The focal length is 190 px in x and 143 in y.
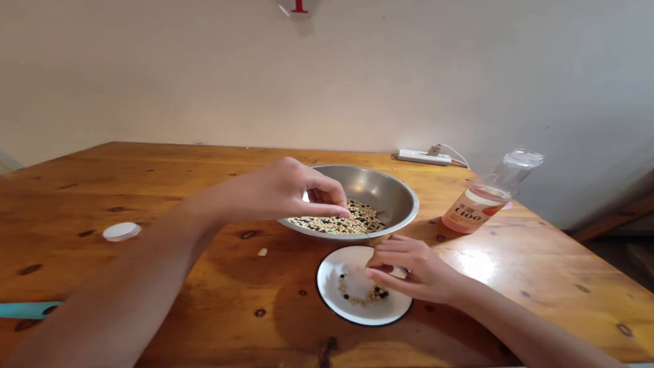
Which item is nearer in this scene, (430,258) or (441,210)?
(430,258)

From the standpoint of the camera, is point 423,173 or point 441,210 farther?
point 423,173

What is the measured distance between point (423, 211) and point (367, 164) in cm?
27.5

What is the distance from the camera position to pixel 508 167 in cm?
27.1

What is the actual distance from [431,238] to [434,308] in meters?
0.146

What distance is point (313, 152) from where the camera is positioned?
26.99 inches

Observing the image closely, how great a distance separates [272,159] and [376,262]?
49.7 cm

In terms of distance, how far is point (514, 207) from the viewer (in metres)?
0.432

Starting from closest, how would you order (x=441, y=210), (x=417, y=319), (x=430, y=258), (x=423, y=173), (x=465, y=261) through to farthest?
1. (x=430, y=258)
2. (x=417, y=319)
3. (x=465, y=261)
4. (x=441, y=210)
5. (x=423, y=173)

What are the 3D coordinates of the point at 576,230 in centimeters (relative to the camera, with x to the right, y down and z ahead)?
(144.6, 35.8, 103.7)

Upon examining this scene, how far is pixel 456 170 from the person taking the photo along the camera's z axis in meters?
0.605

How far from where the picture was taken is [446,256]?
11.49 inches

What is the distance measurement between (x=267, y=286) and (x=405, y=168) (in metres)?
0.543

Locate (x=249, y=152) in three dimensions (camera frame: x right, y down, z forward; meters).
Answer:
(-0.242, -0.128, 0.639)

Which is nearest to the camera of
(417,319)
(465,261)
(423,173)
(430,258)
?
(430,258)

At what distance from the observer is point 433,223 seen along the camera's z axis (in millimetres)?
368

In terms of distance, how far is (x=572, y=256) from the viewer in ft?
0.997

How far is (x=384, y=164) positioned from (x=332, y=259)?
47.0 centimetres

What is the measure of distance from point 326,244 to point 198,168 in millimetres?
444

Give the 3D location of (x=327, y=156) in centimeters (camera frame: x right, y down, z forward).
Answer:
(0.5, -12.0, 67.2)

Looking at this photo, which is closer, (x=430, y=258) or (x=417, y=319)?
(x=430, y=258)

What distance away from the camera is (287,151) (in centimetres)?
66.3

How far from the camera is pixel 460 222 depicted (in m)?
0.333
